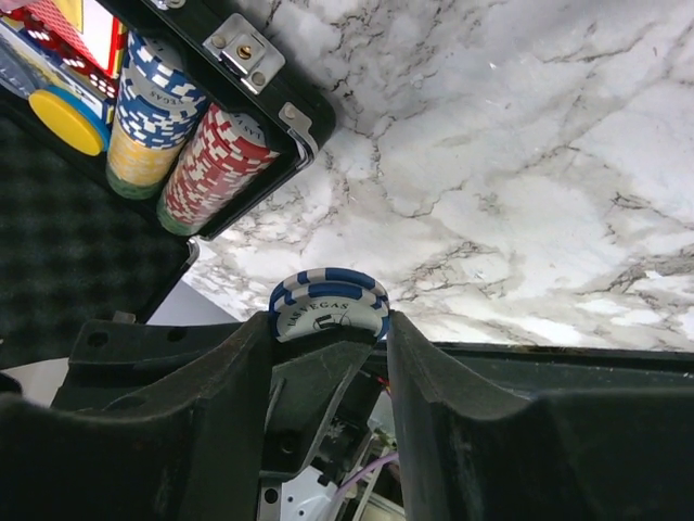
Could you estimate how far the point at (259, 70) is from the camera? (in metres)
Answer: around 0.179 metres
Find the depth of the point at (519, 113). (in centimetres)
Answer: around 16.9 centimetres
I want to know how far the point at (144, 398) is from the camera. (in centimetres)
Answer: around 7.5 centimetres
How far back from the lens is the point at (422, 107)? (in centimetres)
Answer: around 18.9 centimetres
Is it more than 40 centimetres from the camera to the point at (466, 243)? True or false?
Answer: false
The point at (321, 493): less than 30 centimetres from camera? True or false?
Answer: false
